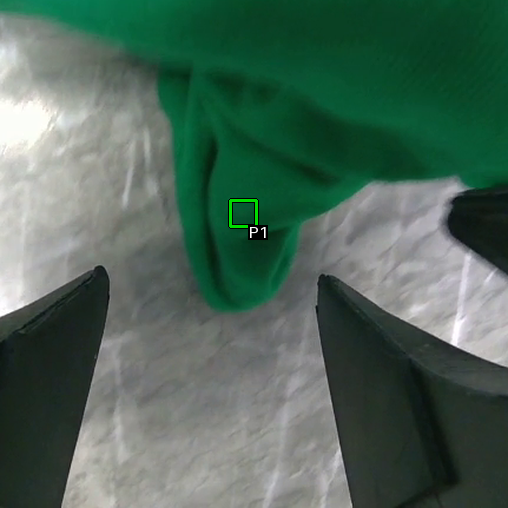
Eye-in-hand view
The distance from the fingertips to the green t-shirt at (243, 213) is 2.5 cm.
